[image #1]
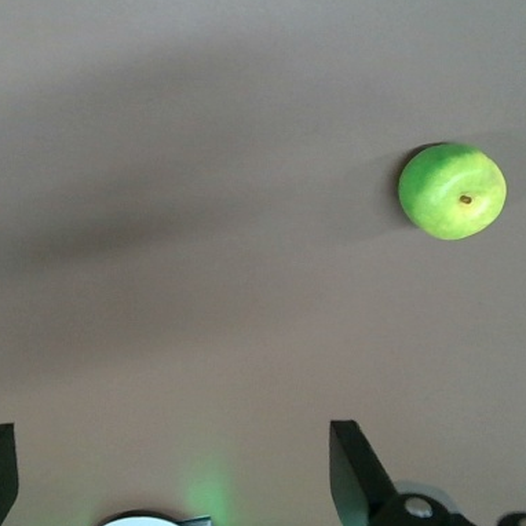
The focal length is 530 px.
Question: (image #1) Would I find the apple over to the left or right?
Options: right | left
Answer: right

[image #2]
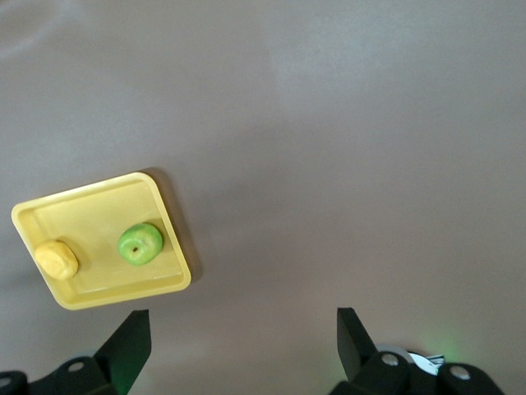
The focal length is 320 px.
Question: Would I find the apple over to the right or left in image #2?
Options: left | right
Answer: left

